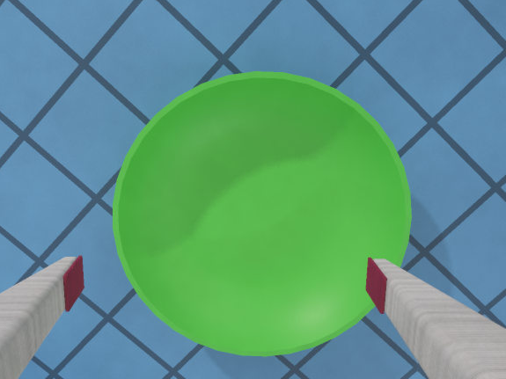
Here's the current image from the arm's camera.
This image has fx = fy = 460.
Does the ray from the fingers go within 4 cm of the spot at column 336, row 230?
Nope.
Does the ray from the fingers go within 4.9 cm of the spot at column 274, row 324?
Nope.
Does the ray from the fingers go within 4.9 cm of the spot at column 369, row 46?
Nope.
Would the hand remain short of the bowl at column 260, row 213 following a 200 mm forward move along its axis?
Nope.
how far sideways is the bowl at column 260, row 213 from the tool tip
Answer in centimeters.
2.0 cm right.
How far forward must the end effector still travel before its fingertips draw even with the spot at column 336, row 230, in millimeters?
115 mm.
